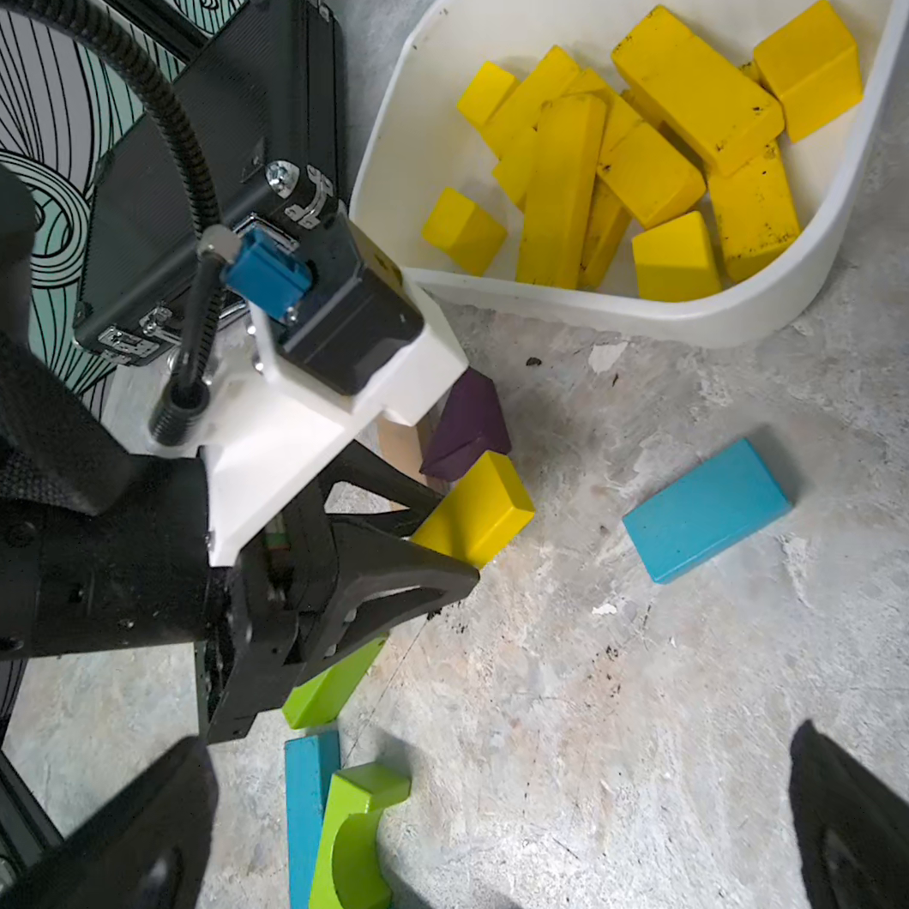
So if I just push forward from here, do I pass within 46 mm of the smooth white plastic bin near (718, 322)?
No
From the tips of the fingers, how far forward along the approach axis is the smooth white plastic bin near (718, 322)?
About 134 mm
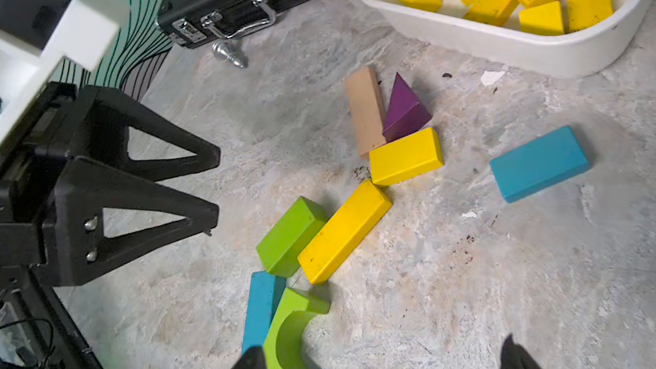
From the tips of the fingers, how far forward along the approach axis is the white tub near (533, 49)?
About 203 mm
